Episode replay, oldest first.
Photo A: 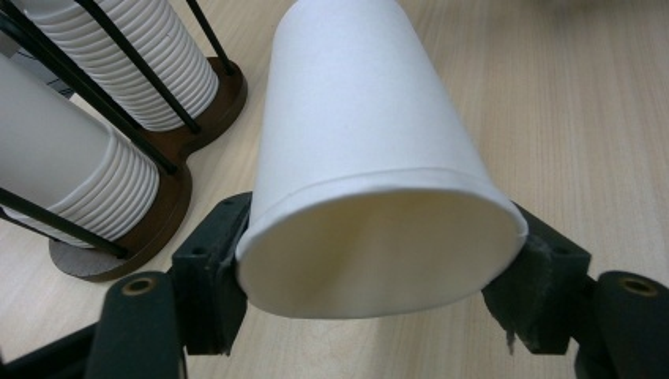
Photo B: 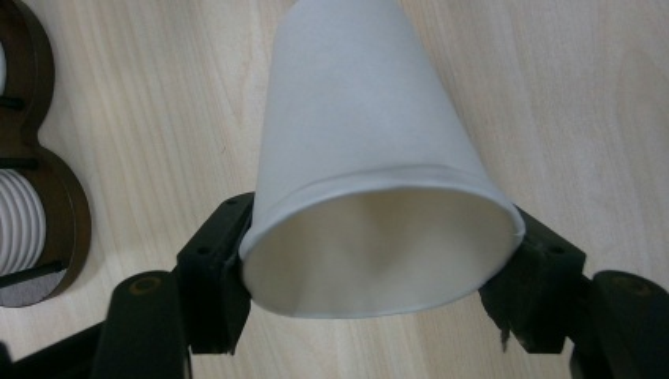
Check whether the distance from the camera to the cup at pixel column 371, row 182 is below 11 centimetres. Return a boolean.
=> True
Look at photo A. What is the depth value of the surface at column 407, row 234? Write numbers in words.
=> Six centimetres
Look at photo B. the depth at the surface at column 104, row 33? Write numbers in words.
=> Twenty-one centimetres
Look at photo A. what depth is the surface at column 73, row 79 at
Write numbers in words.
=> Eighteen centimetres
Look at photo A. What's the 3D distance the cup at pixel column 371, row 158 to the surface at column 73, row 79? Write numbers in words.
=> Nineteen centimetres
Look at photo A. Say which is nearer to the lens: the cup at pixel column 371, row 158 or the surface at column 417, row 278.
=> The cup at pixel column 371, row 158
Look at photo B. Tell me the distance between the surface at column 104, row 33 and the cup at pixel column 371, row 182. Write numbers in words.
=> Twenty-three centimetres
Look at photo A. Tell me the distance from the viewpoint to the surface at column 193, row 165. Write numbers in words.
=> Twenty-six centimetres
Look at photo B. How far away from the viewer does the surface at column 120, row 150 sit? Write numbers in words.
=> Twenty-one centimetres
